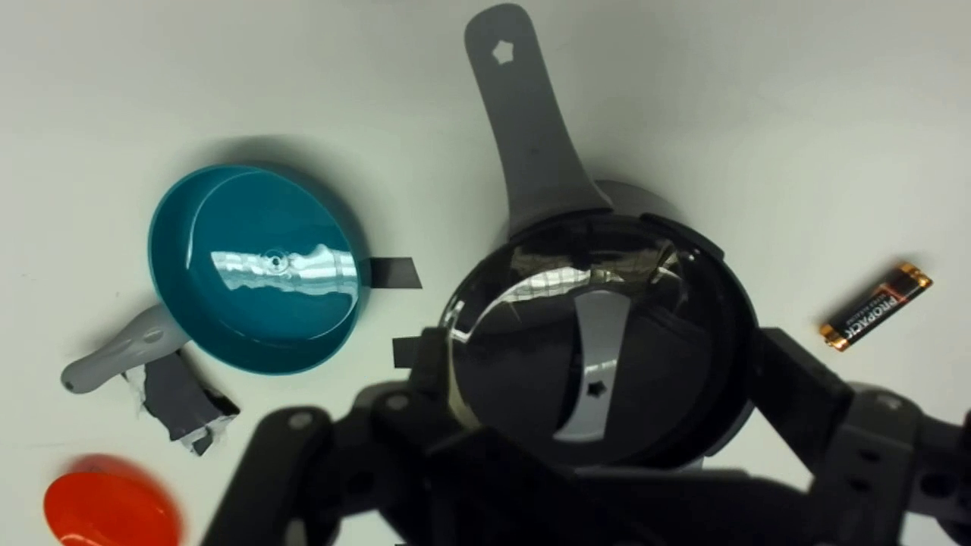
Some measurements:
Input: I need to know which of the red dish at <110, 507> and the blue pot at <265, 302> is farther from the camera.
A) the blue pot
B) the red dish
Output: B
